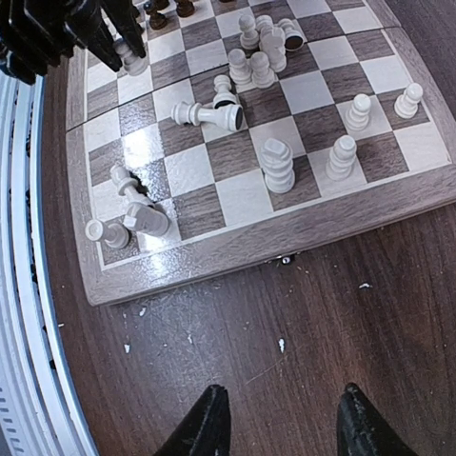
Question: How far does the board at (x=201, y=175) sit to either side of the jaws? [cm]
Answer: Left: 5.1 cm

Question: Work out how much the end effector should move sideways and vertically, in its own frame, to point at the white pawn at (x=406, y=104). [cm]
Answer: Right: 8.3 cm, then up: 8.4 cm

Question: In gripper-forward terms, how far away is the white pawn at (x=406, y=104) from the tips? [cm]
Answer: 14.5 cm

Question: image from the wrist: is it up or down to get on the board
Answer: Up

